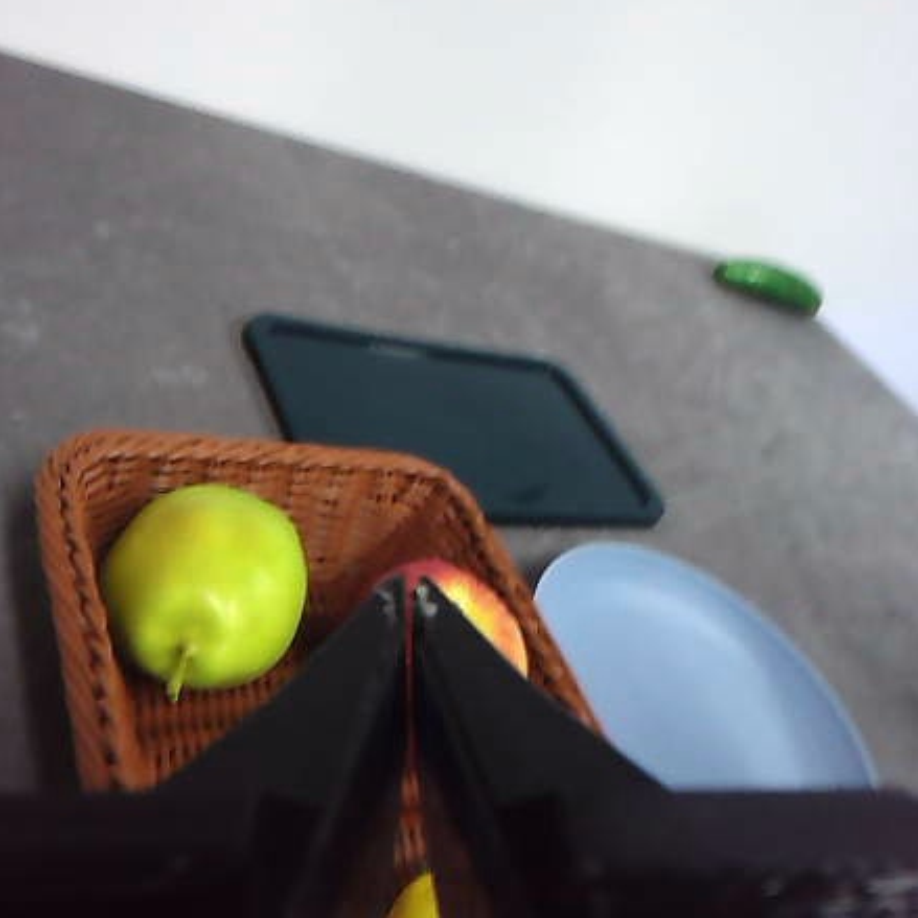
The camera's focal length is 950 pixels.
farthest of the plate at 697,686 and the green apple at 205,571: plate
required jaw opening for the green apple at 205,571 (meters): 0.068
